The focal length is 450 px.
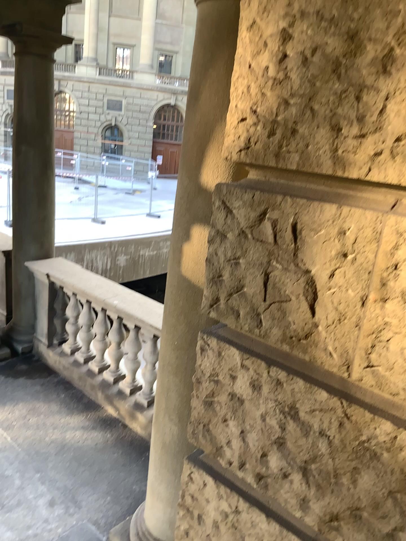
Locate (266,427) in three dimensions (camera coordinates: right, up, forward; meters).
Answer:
(0.20, -0.51, 1.40)

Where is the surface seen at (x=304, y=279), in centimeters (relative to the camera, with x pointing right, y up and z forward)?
(28, -4, 124)

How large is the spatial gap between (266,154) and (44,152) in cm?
362

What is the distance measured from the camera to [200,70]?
187 centimetres

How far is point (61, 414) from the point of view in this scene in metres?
3.76

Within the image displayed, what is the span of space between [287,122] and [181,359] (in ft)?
4.35

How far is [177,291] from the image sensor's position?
2119mm

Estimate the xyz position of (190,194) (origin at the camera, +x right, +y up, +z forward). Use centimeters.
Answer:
(-5, 31, 198)

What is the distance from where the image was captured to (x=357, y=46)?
107 centimetres

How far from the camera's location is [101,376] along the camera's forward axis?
4066 millimetres

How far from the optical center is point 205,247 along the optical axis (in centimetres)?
185

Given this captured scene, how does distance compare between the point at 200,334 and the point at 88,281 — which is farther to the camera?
the point at 88,281

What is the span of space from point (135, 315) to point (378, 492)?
2571mm

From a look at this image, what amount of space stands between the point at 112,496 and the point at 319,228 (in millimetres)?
2580

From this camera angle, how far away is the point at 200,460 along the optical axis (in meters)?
1.69

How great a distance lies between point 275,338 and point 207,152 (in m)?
0.91

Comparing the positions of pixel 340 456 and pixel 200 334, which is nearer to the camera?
pixel 340 456

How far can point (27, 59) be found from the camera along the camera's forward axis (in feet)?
13.5

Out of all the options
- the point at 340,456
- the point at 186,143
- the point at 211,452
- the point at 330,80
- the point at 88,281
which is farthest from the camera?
the point at 88,281

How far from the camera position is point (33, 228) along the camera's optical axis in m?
4.57

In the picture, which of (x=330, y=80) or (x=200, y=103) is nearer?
(x=330, y=80)

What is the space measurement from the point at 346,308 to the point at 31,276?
409cm

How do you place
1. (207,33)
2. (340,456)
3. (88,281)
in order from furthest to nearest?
(88,281)
(207,33)
(340,456)
